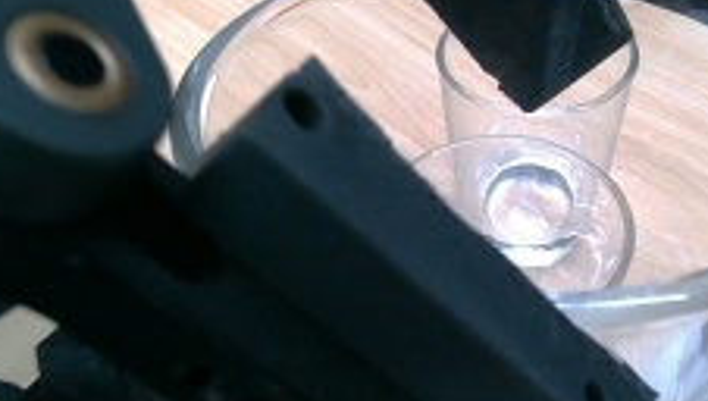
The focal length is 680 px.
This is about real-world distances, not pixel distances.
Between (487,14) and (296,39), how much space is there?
0.028 meters

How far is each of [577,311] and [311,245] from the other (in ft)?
0.081

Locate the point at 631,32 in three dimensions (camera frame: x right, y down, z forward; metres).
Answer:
(0.044, -0.027, 0.105)

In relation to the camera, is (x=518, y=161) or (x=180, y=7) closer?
(x=518, y=161)

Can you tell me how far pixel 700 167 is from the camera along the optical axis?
0.103 meters

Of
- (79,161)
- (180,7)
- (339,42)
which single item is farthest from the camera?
(180,7)

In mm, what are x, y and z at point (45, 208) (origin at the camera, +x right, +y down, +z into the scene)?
(-12, 0, 29)

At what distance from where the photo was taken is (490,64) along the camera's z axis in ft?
0.380

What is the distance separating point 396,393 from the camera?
3.9cm

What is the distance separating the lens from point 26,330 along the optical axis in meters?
0.221

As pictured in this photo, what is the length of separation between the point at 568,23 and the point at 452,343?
3.28 inches

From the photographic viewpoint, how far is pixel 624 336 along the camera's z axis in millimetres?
51

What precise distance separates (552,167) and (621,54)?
24 millimetres

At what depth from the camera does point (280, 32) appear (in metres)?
0.099

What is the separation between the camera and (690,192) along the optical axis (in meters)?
0.105

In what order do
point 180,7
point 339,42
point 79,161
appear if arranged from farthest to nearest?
point 180,7, point 339,42, point 79,161

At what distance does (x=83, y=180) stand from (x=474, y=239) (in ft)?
0.069

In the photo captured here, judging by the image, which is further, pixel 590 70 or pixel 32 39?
pixel 590 70

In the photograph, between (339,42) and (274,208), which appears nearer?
(274,208)

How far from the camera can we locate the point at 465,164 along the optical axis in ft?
0.419

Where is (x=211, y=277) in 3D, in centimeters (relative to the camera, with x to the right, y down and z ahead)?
(-0.7, 0.4, 3.6)

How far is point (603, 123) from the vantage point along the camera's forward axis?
115mm
